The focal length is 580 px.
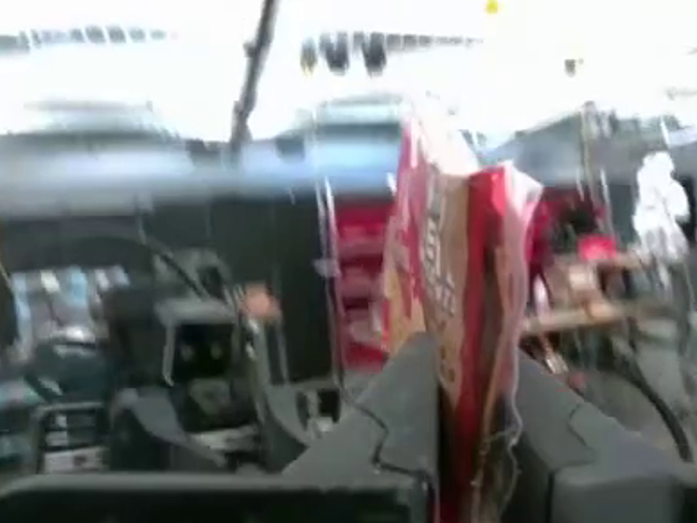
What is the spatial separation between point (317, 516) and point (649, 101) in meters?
5.716

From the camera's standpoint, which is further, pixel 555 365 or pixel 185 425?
pixel 555 365

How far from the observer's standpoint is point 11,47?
374.8 cm

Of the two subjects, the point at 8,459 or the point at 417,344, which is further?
the point at 8,459

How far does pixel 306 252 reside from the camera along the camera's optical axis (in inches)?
174.16

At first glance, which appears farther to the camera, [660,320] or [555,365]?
[660,320]

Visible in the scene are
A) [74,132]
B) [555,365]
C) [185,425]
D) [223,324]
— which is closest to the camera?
[185,425]

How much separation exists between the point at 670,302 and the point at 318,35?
9.502 feet

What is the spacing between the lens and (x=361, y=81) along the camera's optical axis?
4.385 metres

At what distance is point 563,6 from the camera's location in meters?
3.872

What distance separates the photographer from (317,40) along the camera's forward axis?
405.7 centimetres

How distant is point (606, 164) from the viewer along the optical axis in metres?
4.941

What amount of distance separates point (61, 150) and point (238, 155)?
1335mm

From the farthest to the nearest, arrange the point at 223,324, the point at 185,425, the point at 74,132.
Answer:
the point at 74,132
the point at 223,324
the point at 185,425

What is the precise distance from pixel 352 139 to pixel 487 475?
4724 mm

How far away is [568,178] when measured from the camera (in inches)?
195.17

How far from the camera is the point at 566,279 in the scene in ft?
11.802

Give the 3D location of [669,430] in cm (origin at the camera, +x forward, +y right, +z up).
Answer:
(290.6, 167.2, -88.0)

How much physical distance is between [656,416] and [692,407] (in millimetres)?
212

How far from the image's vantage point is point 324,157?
183.65 inches

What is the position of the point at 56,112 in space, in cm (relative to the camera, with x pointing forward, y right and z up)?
(449.4, -220.1, 113.1)

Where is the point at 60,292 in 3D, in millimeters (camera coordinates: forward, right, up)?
(2481, -1194, -126)

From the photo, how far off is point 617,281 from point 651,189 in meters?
0.760
